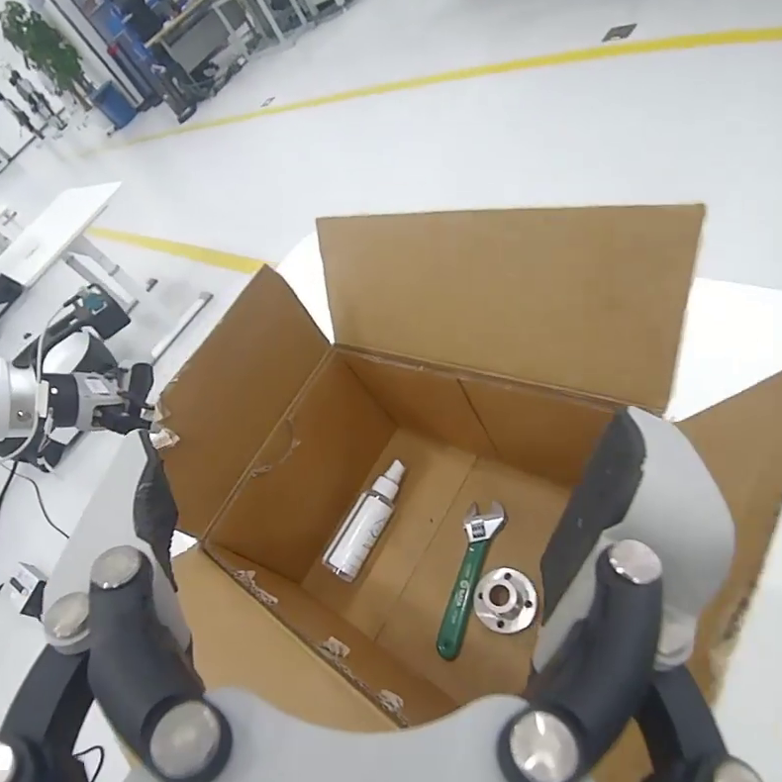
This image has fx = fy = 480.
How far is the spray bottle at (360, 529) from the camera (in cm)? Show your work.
Real size ≈ 13.9 cm
Edges: (335, 574), (400, 461)
Size in pixels = √((400 - 335)² + (574 - 461)²) = 130 px
Depth = focal length · real size / size in pixels = 480 · 13.9 / 130 = 51.3 cm
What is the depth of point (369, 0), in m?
3.786
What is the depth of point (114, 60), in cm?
455.1
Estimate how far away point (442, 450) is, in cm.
54.4
